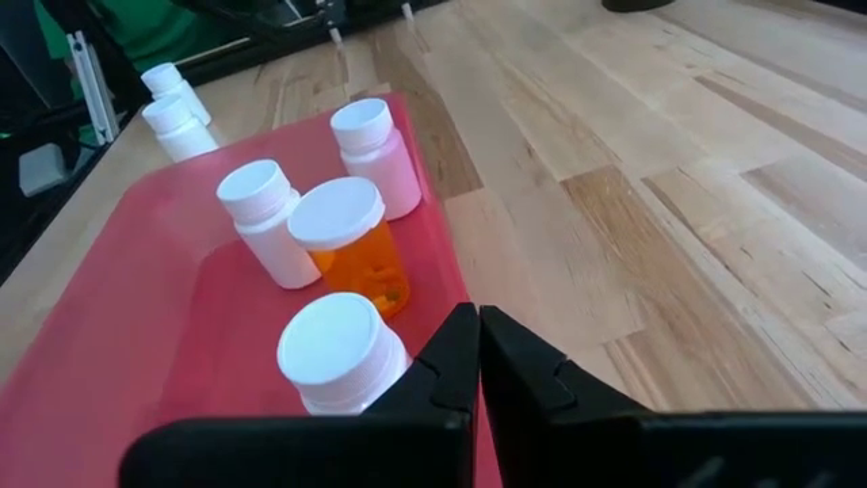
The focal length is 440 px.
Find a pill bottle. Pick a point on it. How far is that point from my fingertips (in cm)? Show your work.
Where the fingertips would meet: at (484, 322), depth ~ 10.9 cm
Pill bottle: at (339, 225), depth ~ 19.6 cm
Ahead = object depth - fingertip depth = 19.6 - 10.9 = 8.7 cm
Right of the fingertips ~ -5.6 cm
Down from the fingertips ~ -2.9 cm
Straight-line distance = sqrt(ahead**2 + right**2 + down**2) = sqrt(8.7**2 + (-5.6)**2 + (-2.9)**2) = 10.7 cm
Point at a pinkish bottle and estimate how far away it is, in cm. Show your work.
Pixel: (374, 155)
Opposite edges: (351, 103), (403, 215)
Span in the image = sqrt((403 - 351)**2 + (215 - 103)**2) = 123 px
Actual span ~ 7.7 cm
Depth = focal length * actual span / span in the image = 440 * 7.7 / 123 = 27.5 cm
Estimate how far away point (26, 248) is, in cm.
41.0
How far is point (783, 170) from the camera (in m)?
0.24
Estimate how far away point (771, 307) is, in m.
0.19
